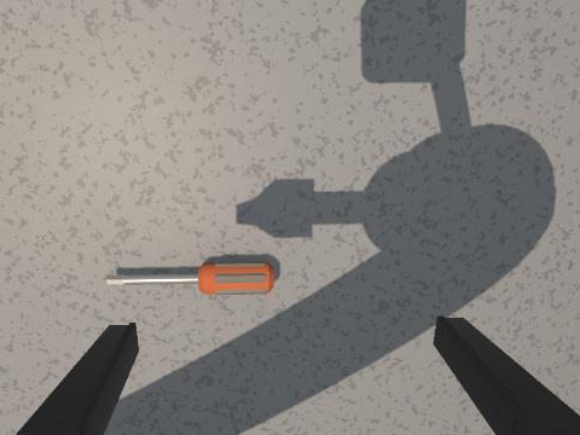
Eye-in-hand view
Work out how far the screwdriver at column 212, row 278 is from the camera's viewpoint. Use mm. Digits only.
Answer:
233
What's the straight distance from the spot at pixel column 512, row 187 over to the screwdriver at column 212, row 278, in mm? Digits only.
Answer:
188
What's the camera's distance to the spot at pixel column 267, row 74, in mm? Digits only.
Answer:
224
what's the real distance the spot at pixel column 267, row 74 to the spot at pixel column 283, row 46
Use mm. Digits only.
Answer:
16
